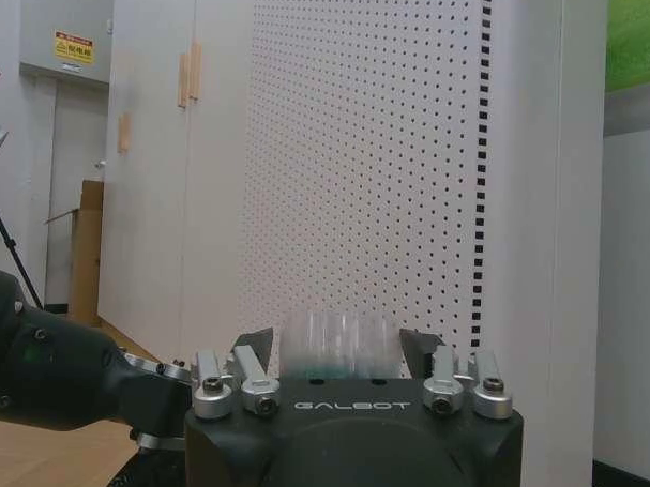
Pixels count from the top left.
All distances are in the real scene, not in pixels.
Between the point at (51, 111) and the point at (392, 1), the distance is 2.410 m.
Between the point at (526, 364) and the point at (24, 65), the distance is 2.692 m.
Between the point at (199, 35) and the point at (473, 330), the distance is 1.083 m.
In camera coordinates, the point at (24, 65) has a depth of 2.148 m.
For the point at (473, 330) versus the point at (392, 1), the deeper object is the point at (392, 1).
